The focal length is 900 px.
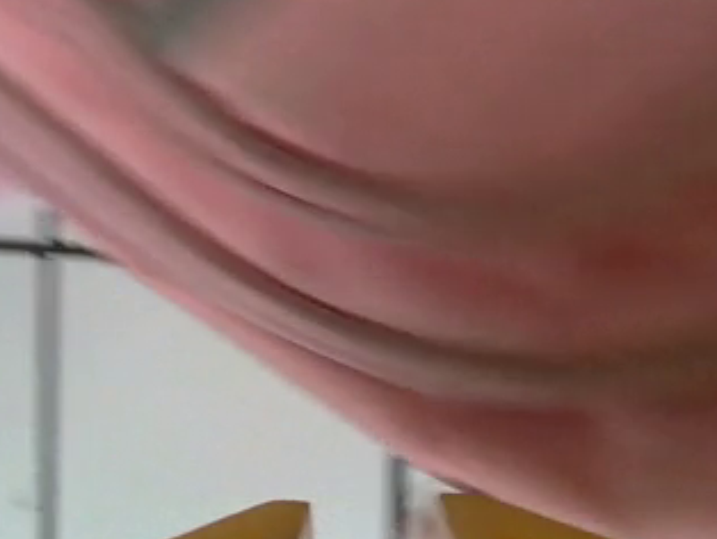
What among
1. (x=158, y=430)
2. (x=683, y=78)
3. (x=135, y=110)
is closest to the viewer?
(x=683, y=78)

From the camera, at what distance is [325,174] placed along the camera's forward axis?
0.17 meters

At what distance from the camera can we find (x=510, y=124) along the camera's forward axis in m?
0.16

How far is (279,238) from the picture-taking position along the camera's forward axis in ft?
0.59

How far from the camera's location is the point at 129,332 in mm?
231

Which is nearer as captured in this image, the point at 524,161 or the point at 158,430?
the point at 524,161

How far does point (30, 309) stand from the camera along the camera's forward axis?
242 millimetres

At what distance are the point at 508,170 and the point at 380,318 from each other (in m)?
0.04

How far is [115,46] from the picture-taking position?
17.8 centimetres

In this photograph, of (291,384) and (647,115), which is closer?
(647,115)

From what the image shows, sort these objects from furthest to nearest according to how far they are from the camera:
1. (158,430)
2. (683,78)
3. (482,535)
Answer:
1. (158,430)
2. (683,78)
3. (482,535)

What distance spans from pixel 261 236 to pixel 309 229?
1.1 cm

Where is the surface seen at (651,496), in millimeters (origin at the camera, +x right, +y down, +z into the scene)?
(52, 40, 163)

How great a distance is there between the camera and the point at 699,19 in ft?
0.46

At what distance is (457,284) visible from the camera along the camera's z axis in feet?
0.56

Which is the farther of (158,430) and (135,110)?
(158,430)

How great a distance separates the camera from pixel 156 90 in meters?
0.18

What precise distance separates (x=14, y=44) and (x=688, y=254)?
139 mm

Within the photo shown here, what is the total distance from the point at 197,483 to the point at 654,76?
5.75 inches

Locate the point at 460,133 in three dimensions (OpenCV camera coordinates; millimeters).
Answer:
(18, -24, 160)

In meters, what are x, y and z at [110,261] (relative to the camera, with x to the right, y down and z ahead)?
(-0.063, -0.002, 0.231)

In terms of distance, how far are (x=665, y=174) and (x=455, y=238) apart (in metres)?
0.04

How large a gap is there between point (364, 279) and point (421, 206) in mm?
19
